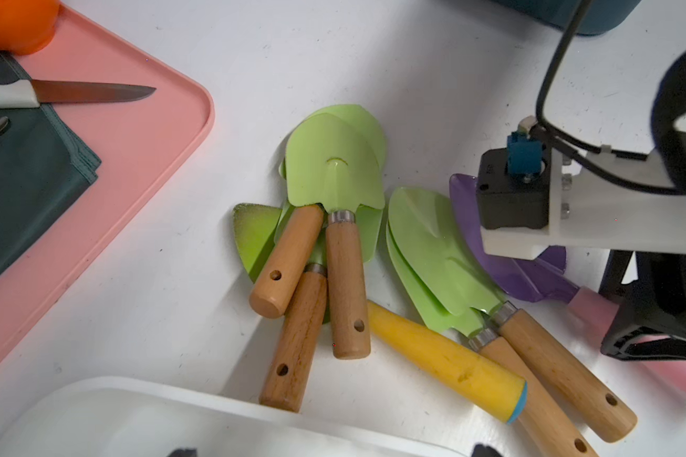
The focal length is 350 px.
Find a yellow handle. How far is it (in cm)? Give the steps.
Pixel: (478, 379)
Endpoints: (432, 375), (453, 341)
Size in pixels = √((453 − 432)² + (375 − 341)²) = 40 px
Real size ≈ 2.2 cm
Depth = focal length × real size ÷ size in pixels = 350 × 2.2 ÷ 40 = 19.3 cm
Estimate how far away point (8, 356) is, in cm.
23.0
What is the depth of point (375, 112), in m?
0.305
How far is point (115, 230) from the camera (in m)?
0.259
